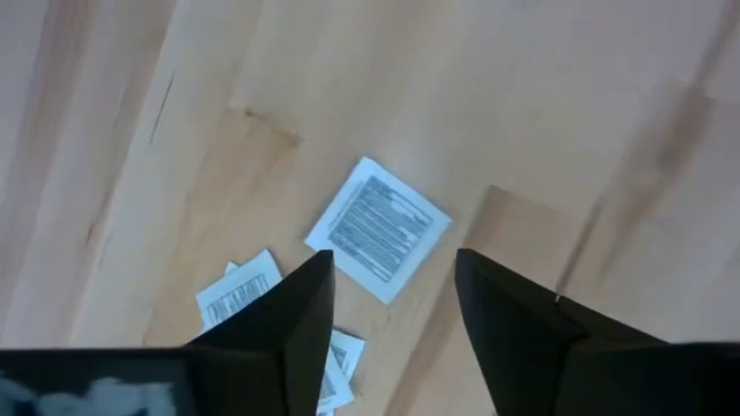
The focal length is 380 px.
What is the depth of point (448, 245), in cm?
16.8
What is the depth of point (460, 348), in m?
0.169
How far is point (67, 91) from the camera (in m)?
0.202
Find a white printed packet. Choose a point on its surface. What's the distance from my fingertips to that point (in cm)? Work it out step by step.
Where the fingertips would meet: pixel (405, 272), depth ≈ 10.9 cm
White printed packet: pixel (382, 225), depth ≈ 17.2 cm
Forward = object depth - fingertip depth = 17.2 - 10.9 = 6.3 cm
Right of the fingertips ≈ -0.4 cm
Down from the fingertips ≈ -1.1 cm
Straight-line distance = √(forward² + right² + down²) = √(6.3² + (-0.4)² + (-1.1)²) = 6.4 cm
